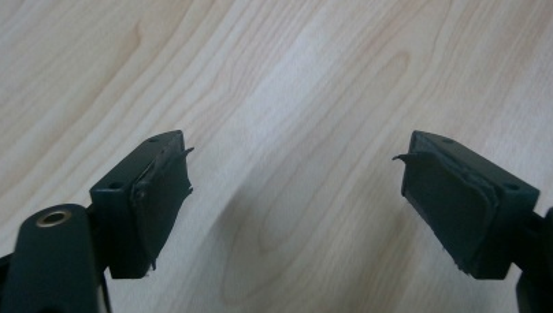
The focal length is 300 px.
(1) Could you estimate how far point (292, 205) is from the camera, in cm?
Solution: 12 centimeters.
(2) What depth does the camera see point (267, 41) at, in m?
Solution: It's roughly 0.15 meters from the lens.
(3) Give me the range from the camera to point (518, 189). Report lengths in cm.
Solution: About 7 centimeters.
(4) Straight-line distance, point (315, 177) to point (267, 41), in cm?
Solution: ~7 centimeters
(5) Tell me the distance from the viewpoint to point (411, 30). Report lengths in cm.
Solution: 14 centimeters.
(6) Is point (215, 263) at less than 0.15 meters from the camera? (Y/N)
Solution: Y
